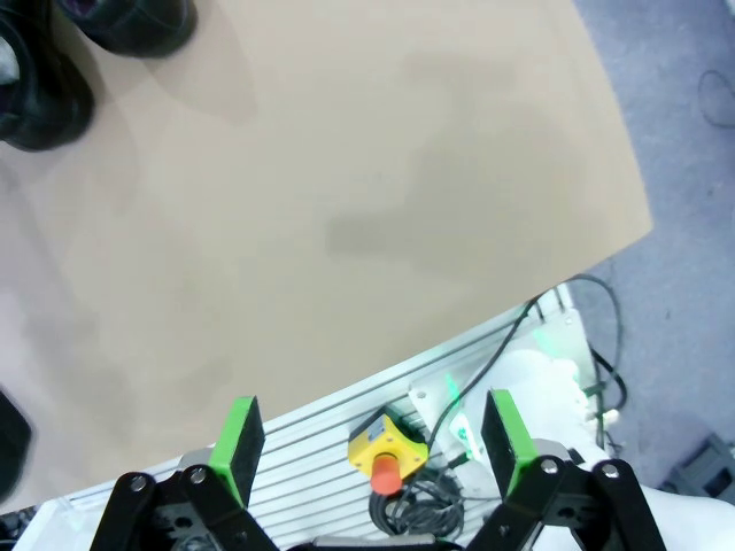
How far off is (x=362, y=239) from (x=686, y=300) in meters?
1.631

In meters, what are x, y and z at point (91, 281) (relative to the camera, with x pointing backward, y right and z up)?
(-0.329, -0.255, 0.001)

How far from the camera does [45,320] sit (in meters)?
0.342

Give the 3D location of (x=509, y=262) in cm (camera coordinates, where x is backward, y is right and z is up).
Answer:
(-33.3, 11.8, 1.7)

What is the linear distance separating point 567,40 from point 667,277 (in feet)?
4.682

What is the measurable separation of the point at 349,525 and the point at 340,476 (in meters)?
0.125

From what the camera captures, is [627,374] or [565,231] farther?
[627,374]

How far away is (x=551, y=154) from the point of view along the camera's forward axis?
0.303 metres

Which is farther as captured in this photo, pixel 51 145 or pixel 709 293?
pixel 709 293

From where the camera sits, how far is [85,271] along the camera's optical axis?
0.326 metres

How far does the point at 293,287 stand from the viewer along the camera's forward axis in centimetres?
33.6

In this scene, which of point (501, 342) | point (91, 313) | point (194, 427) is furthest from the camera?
point (501, 342)

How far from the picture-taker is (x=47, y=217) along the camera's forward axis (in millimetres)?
307

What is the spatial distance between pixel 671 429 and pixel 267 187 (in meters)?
2.143

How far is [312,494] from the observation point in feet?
1.961

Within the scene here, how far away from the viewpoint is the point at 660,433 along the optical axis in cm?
156.0

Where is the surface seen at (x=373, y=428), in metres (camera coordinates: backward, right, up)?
(-0.511, 0.009, -0.185)

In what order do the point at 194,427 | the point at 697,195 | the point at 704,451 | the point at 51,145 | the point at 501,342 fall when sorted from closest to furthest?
the point at 51,145, the point at 194,427, the point at 501,342, the point at 697,195, the point at 704,451

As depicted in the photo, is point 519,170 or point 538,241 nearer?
point 519,170

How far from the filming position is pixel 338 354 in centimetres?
35.8

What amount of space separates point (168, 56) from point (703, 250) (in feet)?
5.842

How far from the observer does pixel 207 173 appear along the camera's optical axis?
0.303 metres

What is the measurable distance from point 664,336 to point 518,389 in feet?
4.560
